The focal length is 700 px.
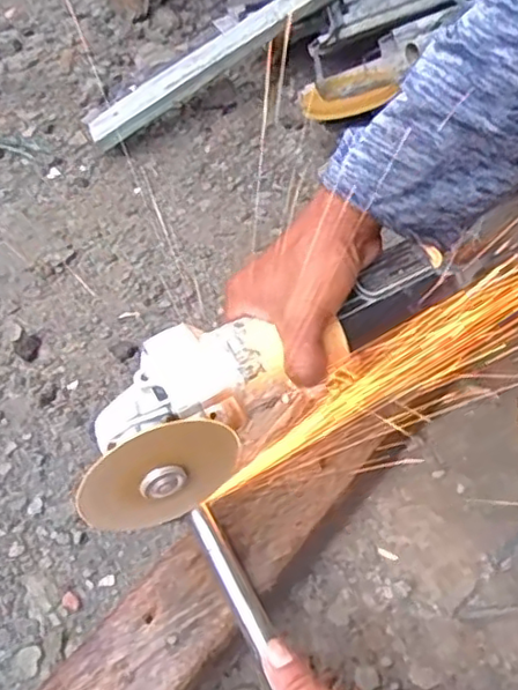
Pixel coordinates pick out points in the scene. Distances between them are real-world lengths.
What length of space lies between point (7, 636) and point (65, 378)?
25.0cm

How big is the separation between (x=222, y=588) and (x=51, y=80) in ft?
2.75

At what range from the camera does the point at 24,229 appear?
33.11 inches

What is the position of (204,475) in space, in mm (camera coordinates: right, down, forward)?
(-35, 85, 446)

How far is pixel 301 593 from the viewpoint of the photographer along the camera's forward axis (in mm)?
518

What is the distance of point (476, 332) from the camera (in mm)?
488

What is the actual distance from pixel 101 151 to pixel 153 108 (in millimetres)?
96

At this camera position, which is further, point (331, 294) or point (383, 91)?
point (383, 91)

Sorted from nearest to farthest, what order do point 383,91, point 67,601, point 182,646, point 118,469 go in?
point 118,469 → point 182,646 → point 67,601 → point 383,91

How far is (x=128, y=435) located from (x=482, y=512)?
0.28m

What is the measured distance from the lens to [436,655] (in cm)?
48.0

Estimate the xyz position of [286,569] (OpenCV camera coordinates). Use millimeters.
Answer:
(19, 154, 472)

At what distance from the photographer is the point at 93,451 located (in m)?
0.63

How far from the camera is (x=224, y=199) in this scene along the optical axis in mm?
842

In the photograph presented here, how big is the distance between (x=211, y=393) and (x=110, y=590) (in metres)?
0.22

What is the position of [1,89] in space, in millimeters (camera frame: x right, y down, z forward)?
(-375, -372, 1032)

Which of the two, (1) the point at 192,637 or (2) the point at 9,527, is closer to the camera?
(1) the point at 192,637

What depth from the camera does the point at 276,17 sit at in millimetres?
870

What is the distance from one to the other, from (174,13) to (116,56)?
132 millimetres

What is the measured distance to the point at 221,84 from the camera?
943mm

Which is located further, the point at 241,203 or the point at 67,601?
the point at 241,203

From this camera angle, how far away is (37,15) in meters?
1.15

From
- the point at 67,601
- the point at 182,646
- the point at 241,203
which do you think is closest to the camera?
the point at 182,646
